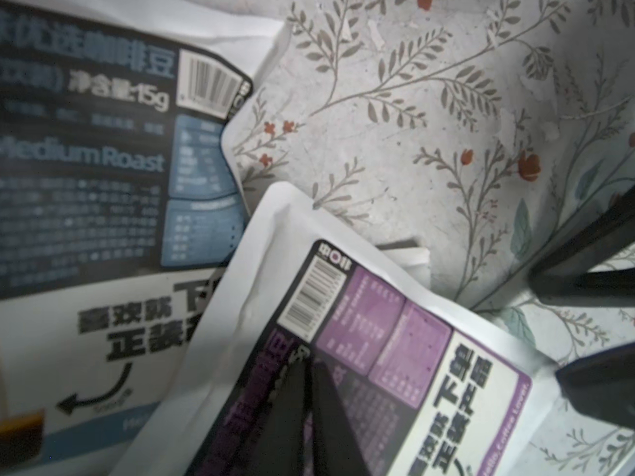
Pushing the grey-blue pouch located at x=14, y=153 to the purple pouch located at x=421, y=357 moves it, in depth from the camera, farther
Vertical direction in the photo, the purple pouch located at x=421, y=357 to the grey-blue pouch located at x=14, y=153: up.
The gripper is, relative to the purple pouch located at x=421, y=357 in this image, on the left.
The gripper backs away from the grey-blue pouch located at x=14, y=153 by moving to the right.
